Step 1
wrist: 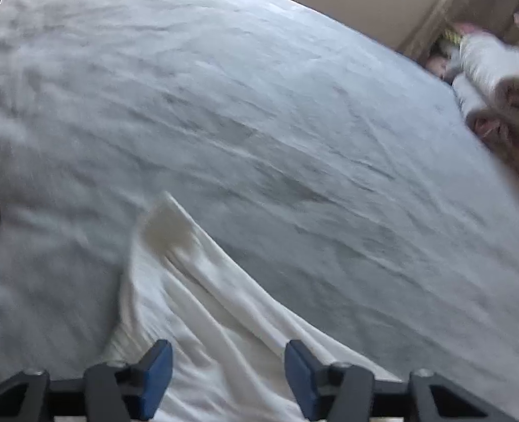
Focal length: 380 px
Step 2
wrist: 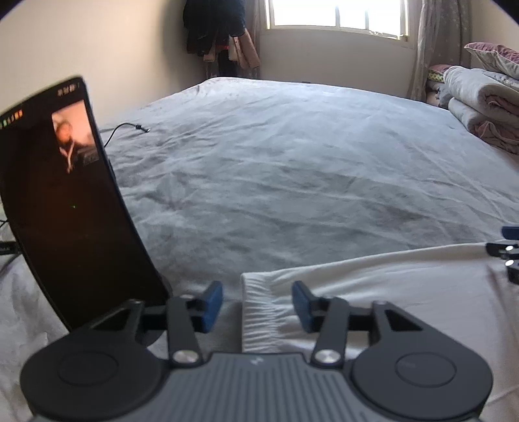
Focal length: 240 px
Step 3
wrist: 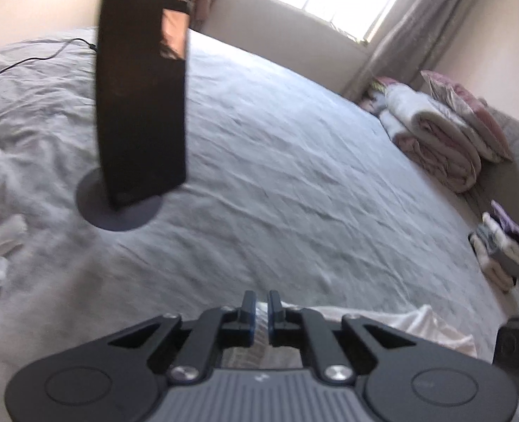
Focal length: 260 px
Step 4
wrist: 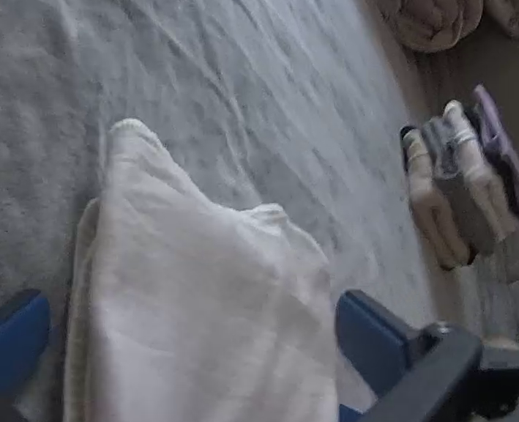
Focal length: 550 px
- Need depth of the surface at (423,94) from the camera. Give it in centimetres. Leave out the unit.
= 106.0
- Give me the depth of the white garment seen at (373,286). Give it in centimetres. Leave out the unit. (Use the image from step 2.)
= 17.5
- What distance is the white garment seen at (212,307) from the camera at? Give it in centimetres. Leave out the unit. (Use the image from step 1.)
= 23.5
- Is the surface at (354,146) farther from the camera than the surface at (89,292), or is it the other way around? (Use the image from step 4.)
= surface at (354,146)
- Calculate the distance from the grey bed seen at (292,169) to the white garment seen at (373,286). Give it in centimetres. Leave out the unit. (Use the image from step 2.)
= 22.5
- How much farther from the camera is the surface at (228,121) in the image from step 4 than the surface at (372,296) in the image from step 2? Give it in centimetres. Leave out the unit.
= 12.1
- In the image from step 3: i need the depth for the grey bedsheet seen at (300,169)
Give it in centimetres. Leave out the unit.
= 40.6
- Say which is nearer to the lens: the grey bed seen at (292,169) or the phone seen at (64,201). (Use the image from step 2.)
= phone
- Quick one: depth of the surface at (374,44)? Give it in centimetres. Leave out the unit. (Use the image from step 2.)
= 155.9
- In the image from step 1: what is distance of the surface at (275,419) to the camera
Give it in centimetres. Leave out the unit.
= 19.5
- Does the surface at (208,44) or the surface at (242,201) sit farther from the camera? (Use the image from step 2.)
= surface at (208,44)
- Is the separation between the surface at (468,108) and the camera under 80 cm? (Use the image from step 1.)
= No.
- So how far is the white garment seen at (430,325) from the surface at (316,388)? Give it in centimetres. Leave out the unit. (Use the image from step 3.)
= 30.1
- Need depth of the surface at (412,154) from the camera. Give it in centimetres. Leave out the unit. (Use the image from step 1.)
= 58.4
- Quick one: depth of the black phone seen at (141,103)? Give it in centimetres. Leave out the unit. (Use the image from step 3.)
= 15.6
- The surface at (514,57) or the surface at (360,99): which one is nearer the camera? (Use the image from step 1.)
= surface at (360,99)
